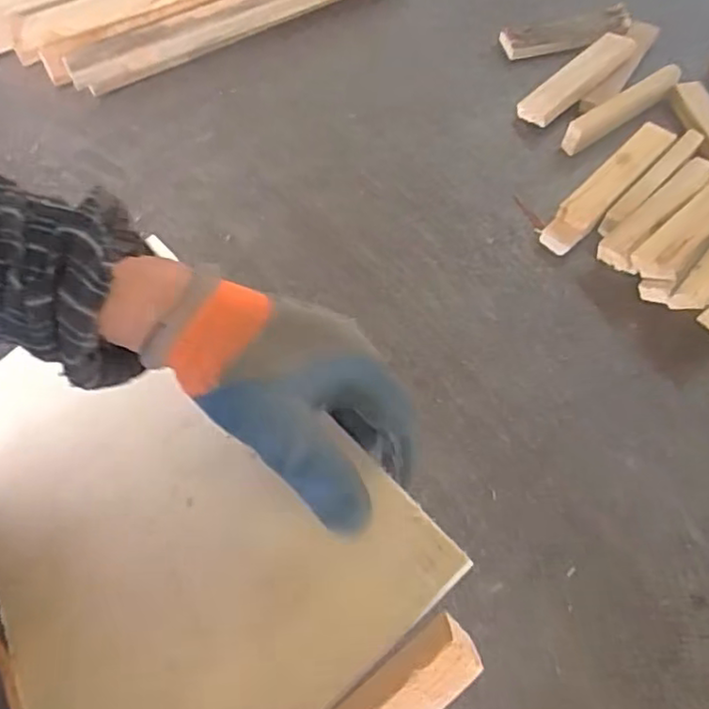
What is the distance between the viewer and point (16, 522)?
44.3 centimetres

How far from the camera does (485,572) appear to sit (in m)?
0.515

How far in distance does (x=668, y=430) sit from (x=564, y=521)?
0.130 m

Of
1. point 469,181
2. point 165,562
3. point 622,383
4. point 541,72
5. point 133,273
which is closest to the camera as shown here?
point 133,273

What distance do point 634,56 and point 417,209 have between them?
0.336 metres

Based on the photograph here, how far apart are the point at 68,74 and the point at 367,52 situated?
0.351 metres

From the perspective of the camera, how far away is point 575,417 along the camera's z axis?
570 millimetres

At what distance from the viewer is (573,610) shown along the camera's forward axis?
50.4cm

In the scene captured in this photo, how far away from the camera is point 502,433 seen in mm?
563

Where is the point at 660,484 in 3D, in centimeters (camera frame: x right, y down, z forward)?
(26.0, 11.1, 54.4)

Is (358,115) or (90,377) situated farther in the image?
(358,115)

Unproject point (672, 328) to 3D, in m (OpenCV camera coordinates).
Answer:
(0.305, -0.025, 0.614)

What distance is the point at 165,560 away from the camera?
1.198 feet

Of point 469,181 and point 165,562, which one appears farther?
point 469,181

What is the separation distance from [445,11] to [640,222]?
0.396m

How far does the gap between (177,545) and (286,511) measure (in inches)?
2.80

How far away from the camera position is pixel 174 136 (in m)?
0.711

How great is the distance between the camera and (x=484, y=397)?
22.83 inches

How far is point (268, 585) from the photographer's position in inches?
12.97

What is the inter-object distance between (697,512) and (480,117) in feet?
1.538

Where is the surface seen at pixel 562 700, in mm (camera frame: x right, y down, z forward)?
(154, 256, 475)

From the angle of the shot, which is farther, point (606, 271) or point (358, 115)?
point (358, 115)

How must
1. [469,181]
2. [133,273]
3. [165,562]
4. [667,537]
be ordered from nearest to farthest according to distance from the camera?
[133,273] < [165,562] < [667,537] < [469,181]
